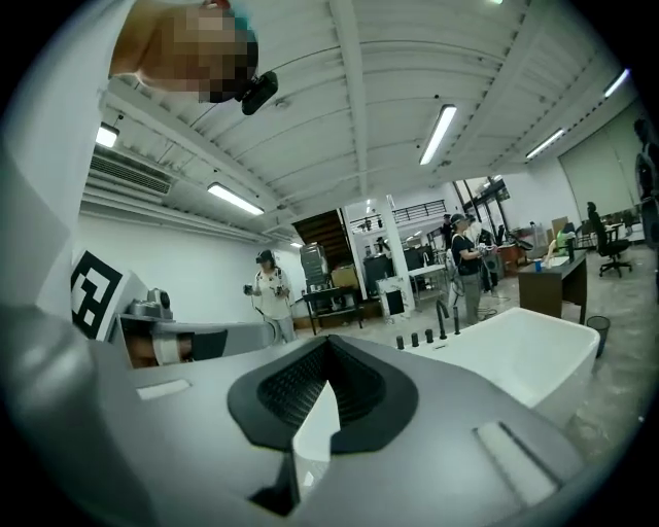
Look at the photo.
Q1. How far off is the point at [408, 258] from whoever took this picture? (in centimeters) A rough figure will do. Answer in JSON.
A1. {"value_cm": 333}

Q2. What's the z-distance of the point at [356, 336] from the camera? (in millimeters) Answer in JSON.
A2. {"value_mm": 2502}

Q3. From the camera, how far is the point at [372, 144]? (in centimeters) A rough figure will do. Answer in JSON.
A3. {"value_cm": 197}

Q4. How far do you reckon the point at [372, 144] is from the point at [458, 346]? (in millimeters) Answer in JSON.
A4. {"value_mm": 2611}

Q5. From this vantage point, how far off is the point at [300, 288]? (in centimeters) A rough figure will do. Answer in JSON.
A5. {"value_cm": 615}

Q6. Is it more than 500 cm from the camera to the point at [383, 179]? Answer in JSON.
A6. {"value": false}

